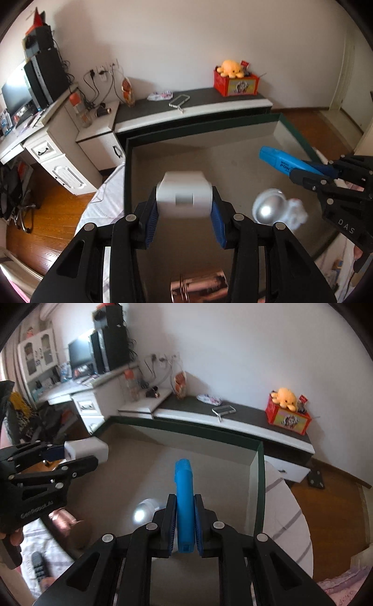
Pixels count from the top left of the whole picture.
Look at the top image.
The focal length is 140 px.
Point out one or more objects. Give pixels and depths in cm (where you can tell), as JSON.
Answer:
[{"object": "orange plush toy", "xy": [231, 69], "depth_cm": 84.5}, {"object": "highlighter", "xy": [282, 161], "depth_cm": 13.8}, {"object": "shiny pink-copper cylinder", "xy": [198, 288]}, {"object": "low black-and-white bench", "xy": [193, 109], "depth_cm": 88.4}]

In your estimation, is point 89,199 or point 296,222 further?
point 89,199

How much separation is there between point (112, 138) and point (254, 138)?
32.29 inches

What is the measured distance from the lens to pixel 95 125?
82.5 centimetres

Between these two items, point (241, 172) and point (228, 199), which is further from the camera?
point (241, 172)

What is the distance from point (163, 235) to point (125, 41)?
1087 mm

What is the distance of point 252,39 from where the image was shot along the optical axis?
0.820 meters

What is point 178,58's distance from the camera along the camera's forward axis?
89.4 centimetres

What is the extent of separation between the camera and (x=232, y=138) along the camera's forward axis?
23.4 centimetres

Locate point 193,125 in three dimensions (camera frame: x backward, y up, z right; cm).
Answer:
(-20.7, 4.0, 1.6)

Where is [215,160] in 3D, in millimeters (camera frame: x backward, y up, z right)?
(-227, -11, 53)

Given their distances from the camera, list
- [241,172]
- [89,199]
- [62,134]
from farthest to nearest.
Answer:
[89,199]
[62,134]
[241,172]

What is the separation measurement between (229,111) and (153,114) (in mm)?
503

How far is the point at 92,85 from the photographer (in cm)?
85.2

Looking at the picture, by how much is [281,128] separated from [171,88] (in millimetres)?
1004

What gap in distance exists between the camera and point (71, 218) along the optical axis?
0.824m

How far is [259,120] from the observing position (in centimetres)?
22.1

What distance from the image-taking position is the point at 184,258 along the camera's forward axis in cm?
13.5
